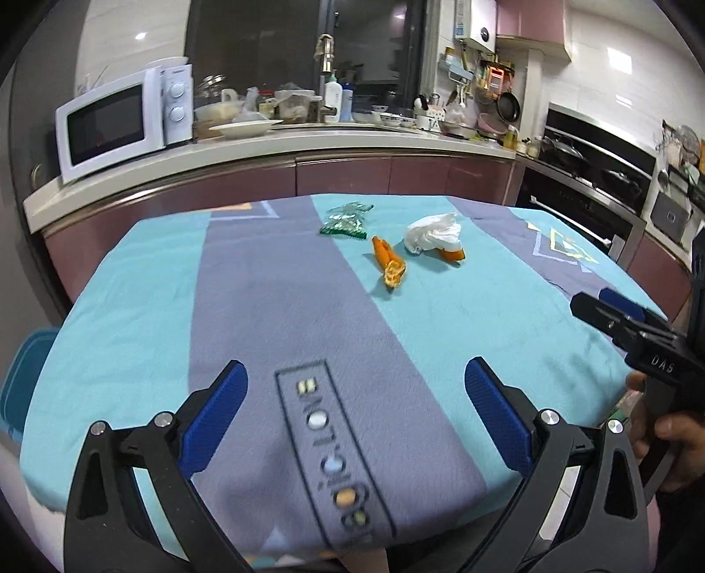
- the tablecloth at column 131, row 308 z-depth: 0.218 meters.
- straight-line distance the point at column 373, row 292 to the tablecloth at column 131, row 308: 0.261 meters.
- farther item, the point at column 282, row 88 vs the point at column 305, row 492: The point at column 282, row 88.
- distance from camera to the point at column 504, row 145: 1.757 meters.
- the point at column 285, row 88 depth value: 1.013 meters.
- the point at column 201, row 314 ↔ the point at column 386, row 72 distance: 1.903 meters.
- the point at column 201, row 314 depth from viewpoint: 0.225 meters.
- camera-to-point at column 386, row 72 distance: 1.403 meters.
